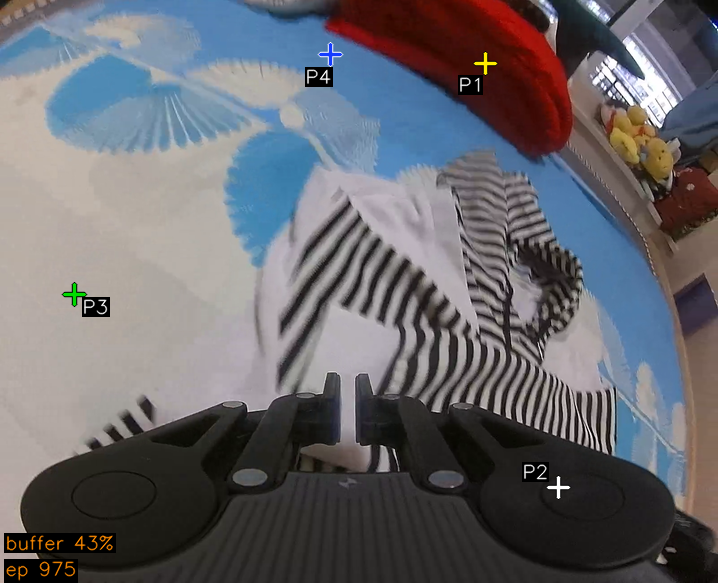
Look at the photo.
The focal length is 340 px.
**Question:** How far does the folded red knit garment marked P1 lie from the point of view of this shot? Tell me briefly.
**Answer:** Somewhere near 50 cm.

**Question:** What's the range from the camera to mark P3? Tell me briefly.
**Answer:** Its depth is about 18 cm.

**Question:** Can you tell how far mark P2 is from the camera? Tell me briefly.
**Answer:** That's 5 cm.

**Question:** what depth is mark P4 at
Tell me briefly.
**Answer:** Approximately 48 cm.

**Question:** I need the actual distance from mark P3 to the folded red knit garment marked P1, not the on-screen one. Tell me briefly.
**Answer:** 73 cm or so.

